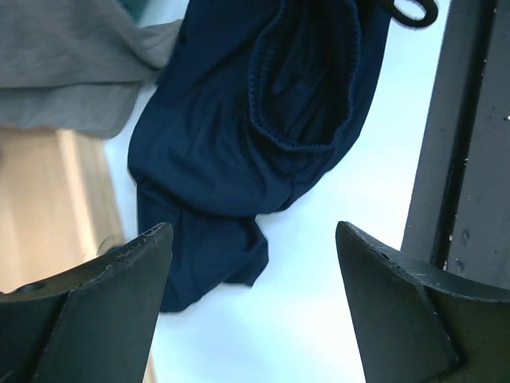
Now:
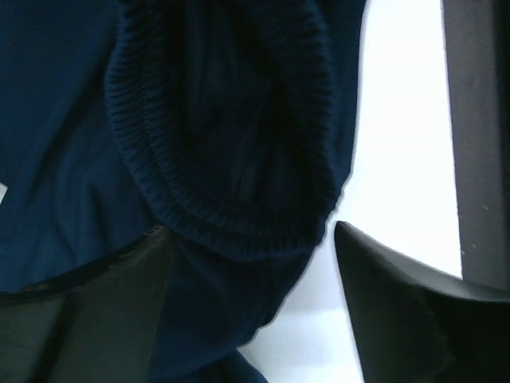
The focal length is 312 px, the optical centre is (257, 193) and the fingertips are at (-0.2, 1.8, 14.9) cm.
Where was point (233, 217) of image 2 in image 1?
[286, 139]
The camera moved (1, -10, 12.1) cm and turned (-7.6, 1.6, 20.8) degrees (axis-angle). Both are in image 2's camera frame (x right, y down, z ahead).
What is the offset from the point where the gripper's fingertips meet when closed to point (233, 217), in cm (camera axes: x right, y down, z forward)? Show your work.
Same point in image 1: (286, 139)
Lens distortion: small
Corrected for the turn = (286, 139) rotated by (7.6, -1.6, -20.8) degrees = (249, 91)
Shift in y = 91 - 217 = -126 px
Pixels from centre = 91 - 193 = -102 px
Depth = (focal length · move down - pixels from centre · move ahead) / shift = (312 · (-10) - (-102) · 12.1) / (-126) = (-3120 - (-1234.2)) / (-126) = -1885.8 / (-126) = 15.0 cm
Right of the camera = (x - centre x) · depth / focal length = (233 - 257) · 15.0 / 312 = -1.2 cm
Down from the camera = (y - centre y) · depth / focal length = (217 - 193) · 15.0 / 312 = 1.2 cm
From the fingertips = (right, down, depth) - fingertips = (-1.2, 1.2, 15.0) - (-0.2, 1.8, 14.9) = (-1.0, -0.6, 0.1) cm
Would closing now pinch that exact spot? maybe
